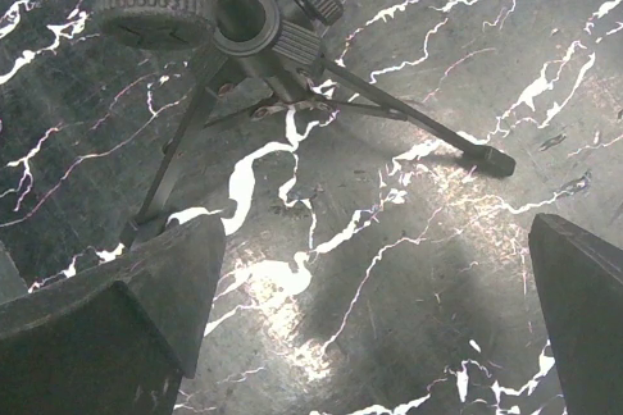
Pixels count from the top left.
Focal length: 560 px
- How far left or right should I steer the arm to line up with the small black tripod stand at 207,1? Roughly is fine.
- 3 centimetres to the left.
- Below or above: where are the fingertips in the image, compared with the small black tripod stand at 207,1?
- Below.
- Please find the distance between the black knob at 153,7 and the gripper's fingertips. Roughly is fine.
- 8 centimetres.
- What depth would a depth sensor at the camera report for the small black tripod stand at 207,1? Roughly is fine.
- 10 centimetres.
